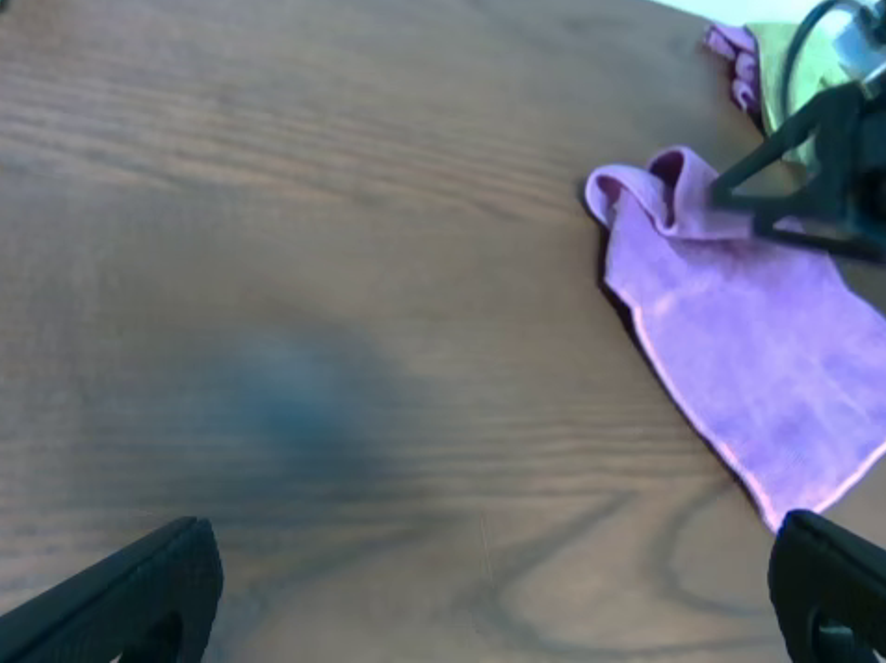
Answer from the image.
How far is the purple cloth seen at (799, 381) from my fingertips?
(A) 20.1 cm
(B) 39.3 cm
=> (B)
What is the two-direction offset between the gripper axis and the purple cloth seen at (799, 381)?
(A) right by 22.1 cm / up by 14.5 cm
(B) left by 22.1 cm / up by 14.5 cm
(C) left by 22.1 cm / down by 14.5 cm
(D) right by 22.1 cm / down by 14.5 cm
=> (D)
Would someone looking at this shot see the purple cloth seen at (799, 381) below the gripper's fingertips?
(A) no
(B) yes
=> (A)
